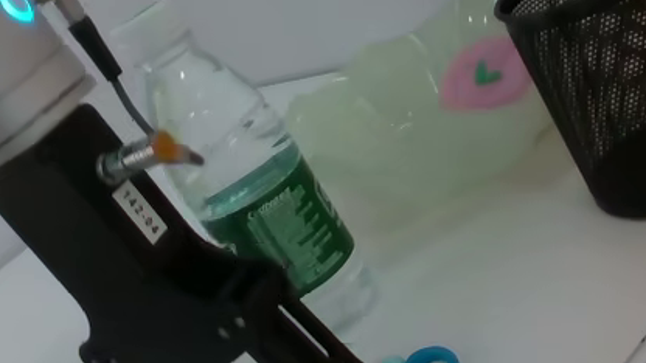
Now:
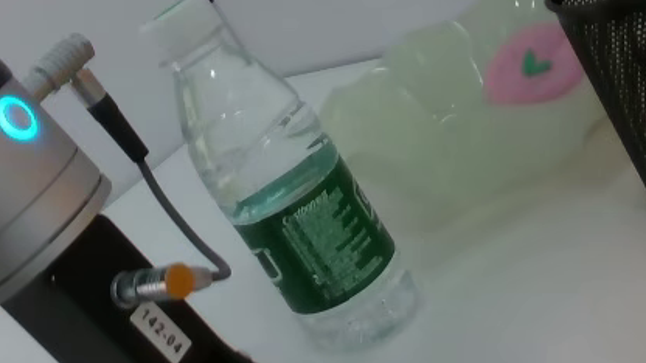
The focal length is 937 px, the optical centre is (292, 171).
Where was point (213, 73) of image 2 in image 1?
[183, 75]
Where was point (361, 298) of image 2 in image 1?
[321, 292]
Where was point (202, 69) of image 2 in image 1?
[172, 70]
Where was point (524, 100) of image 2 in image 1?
[475, 107]
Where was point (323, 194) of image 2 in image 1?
[287, 191]
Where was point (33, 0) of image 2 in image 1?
hidden
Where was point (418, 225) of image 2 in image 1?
[376, 226]
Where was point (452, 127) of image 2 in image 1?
[408, 135]
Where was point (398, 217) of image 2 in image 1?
[356, 219]
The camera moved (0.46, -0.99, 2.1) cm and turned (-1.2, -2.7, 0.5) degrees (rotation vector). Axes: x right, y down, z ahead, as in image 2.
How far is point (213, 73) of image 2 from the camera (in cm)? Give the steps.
Match in image 1: (183, 75)
Lens distortion: small
Corrected for the turn = (183, 75) rotated by (1.2, 2.7, -0.5) degrees = (226, 56)
Disparity in y = 56 - 73 = -17 px
Pixels from centre = 56 - 171 = -115 px
Depth = (focal length * move down - pixels from centre * move ahead) / disparity = (937 * (-0.99) - (-115) * 2.1) / (-17) = (-927.63 - (-241.5)) / (-17) = -686.13 / (-17) = 40.4 cm
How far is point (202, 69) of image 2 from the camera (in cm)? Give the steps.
Match in image 1: (172, 70)
Lens distortion: small
Corrected for the turn = (172, 70) rotated by (1.2, 2.7, -0.5) degrees = (215, 52)
Disparity in y = 52 - 69 = -17 px
Pixels from centre = 52 - 171 = -119 px
Depth = (focal length * move down - pixels from centre * move ahead) / disparity = (937 * (-0.99) - (-119) * 2.1) / (-17) = (-927.63 - (-249.9)) / (-17) = -677.73 / (-17) = 39.9 cm
